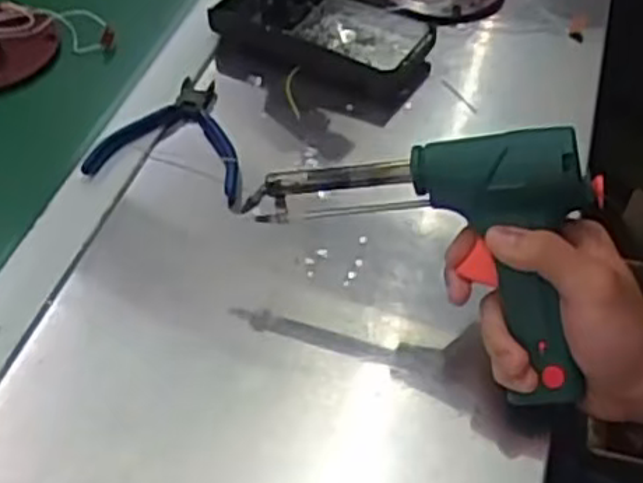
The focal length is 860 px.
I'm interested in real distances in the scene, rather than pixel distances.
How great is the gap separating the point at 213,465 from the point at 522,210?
206 millimetres

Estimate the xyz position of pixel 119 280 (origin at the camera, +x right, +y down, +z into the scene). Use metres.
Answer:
(-0.124, 0.024, 0.541)

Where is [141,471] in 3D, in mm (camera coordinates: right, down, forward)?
(-92, 118, 447)

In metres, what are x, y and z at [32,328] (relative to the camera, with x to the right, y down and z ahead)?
(-0.167, 0.051, 0.511)

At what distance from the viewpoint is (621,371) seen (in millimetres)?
429

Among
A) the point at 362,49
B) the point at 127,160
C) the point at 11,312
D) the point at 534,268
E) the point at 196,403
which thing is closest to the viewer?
the point at 534,268

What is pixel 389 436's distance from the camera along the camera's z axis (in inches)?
17.87

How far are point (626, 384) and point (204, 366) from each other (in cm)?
23.1

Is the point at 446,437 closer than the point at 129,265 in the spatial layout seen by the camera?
Yes

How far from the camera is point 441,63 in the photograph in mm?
670

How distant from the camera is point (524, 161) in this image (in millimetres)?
428

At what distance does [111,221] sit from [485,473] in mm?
281

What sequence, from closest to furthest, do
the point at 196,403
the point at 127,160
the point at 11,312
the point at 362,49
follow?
1. the point at 196,403
2. the point at 11,312
3. the point at 127,160
4. the point at 362,49

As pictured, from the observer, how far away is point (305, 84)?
66.5 centimetres

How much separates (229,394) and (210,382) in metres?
0.015

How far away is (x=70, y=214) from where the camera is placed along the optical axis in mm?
582

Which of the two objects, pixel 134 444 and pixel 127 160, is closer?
pixel 134 444

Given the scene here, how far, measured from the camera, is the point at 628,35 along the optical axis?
90.3 centimetres

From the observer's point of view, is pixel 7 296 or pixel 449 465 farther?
pixel 7 296

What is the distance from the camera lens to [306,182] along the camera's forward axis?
1.591ft

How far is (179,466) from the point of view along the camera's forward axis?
449 mm

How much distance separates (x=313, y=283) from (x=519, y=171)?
18.1 centimetres

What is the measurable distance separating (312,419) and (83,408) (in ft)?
0.407
